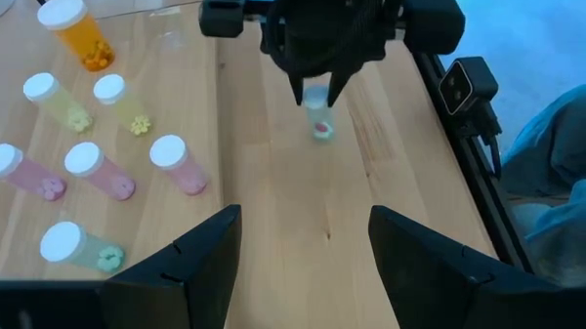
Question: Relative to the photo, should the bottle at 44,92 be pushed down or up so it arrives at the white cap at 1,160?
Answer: down

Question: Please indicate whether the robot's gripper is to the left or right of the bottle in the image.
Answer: right

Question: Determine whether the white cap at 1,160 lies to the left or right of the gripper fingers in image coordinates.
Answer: left

